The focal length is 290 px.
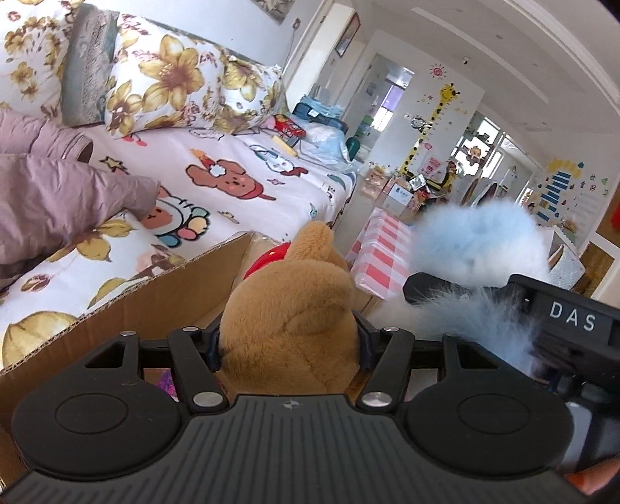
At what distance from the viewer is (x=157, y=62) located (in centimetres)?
62.3

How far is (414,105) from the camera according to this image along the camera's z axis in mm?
3517

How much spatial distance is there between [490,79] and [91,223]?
412.2 cm

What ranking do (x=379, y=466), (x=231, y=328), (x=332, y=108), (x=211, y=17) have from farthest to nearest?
(x=332, y=108), (x=211, y=17), (x=231, y=328), (x=379, y=466)

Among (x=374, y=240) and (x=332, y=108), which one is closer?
(x=374, y=240)

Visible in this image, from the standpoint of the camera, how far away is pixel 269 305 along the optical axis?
0.101m

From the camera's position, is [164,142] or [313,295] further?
[164,142]

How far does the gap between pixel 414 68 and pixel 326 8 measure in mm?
1834

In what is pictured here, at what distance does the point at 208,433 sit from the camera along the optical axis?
47mm

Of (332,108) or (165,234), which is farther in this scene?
(332,108)

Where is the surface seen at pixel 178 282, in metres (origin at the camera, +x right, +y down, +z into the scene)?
(-0.086, 0.027, 0.202)

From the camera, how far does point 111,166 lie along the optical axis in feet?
1.757

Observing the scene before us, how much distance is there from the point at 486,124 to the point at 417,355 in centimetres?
536.7

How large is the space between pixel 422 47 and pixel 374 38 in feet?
2.386

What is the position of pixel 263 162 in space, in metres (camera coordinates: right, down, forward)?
(-0.119, -0.325, 1.091)

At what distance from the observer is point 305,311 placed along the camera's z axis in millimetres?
100

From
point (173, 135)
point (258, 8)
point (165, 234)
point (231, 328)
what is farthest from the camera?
point (258, 8)

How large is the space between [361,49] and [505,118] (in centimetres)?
260.0

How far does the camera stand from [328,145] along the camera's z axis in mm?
1724

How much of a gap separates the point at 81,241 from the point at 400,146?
419.8 cm

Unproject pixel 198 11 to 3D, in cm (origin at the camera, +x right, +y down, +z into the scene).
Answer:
(-41.1, -100.1, 87.6)

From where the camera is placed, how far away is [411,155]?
3.776 meters

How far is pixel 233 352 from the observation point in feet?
0.323
